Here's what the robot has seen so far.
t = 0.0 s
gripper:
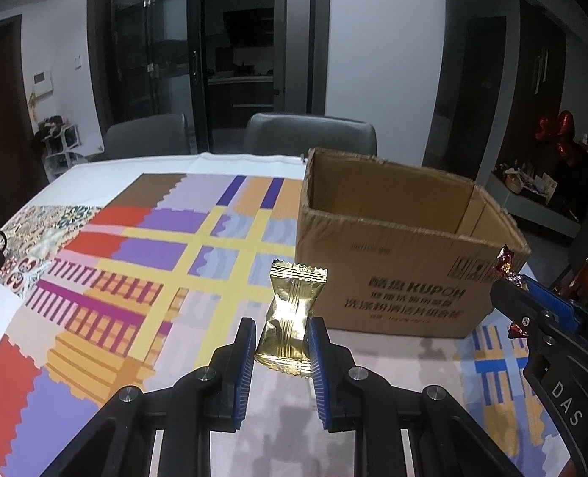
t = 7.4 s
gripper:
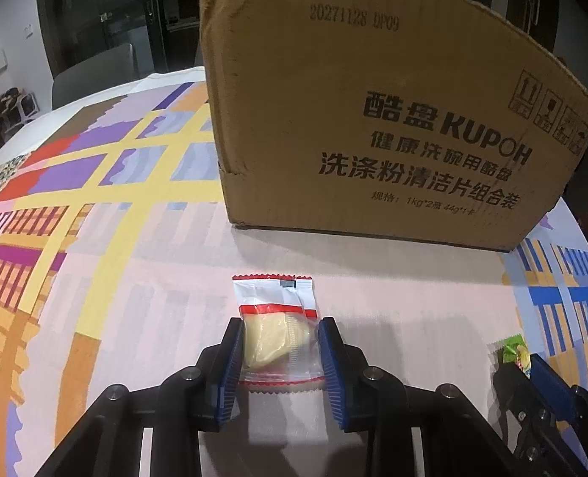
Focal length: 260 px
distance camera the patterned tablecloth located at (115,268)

I'd estimate 14.3 cm.

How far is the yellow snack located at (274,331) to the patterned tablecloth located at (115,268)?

Just about 11.7 cm.

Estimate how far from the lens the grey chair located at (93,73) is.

Maybe 49.9 cm.

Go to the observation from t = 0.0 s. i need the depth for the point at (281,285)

Depth: 12.6 cm.

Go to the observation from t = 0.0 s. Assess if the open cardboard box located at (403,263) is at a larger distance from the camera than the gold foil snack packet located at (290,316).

Yep

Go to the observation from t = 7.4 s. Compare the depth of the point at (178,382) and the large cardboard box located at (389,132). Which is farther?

That's the large cardboard box located at (389,132).

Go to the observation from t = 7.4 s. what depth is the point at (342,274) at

Somewhere near 14.9 cm.

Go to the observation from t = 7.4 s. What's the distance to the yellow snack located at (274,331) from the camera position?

Somewhere near 11.2 cm.

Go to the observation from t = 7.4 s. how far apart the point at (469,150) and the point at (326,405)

Around 14.2 cm.

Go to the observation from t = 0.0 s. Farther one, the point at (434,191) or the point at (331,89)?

It would be the point at (331,89).

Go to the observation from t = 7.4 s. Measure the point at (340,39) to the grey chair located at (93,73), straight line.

They're about 87.7 cm apart.

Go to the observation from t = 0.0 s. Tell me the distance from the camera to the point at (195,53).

Depth: 116.0 cm.

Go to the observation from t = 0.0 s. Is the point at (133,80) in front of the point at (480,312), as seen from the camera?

Nope

